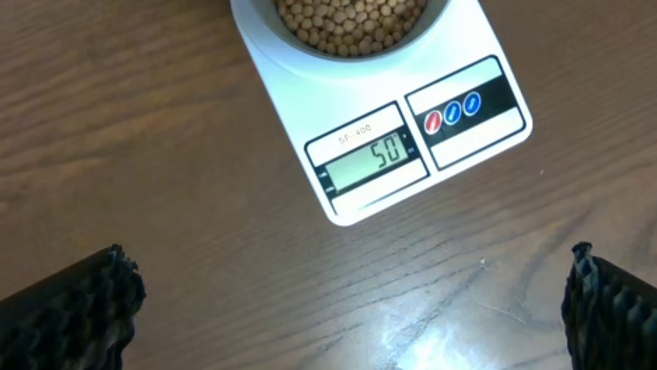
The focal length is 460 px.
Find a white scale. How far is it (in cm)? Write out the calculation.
Pixel: (395, 118)
Edge pixels: (277, 109), (483, 14)
Span in the image = sqrt((483 - 277)**2 + (109 - 14)**2) = 227 px
Real span ~ 14.9 cm
Depth = focal length * real span / span in the image = 460 * 14.9 / 227 = 30.2 cm
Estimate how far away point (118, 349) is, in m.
0.093
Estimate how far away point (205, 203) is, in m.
0.312
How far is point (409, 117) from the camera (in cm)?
29.8
